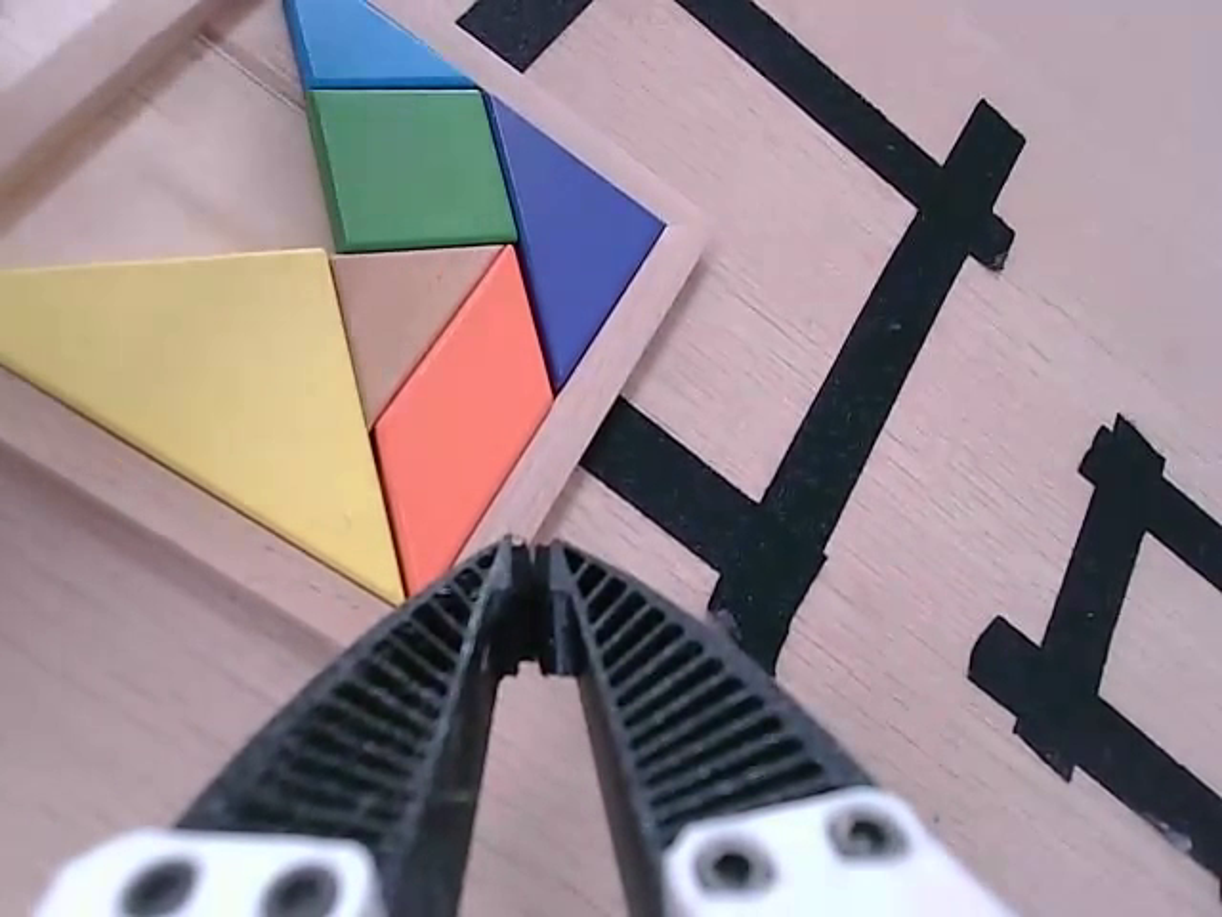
Operator: Does the small tan triangle near <401, 297> appear somewhere other than left of the photo's centre?
Options: yes | no
Robot: no
Operator: In a left-right mirrored copy of the photo, which side of the yellow triangle near <210, 362> is the small tan triangle near <401, 297> on, left or right?
Options: left | right
Robot: left
Operator: Looking at this photo, which side of the green square holds the yellow triangle near <210, 362>, right or left?
Options: right | left
Robot: left
Operator: If I flick the green square sideways toward whichever left-or-right border of the image is farthest, does it go left or right?
Options: left | right
Robot: right
